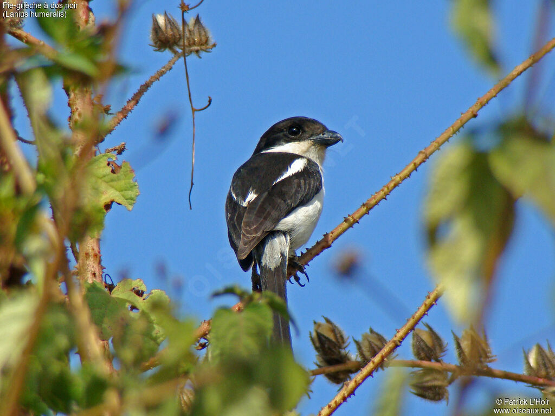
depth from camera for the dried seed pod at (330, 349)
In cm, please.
52.3
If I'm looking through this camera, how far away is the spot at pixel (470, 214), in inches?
13.8
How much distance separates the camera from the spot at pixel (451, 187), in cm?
35.2
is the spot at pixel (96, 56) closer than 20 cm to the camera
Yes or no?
No.
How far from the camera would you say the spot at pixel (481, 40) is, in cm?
34.6
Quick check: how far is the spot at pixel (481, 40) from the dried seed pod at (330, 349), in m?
0.227
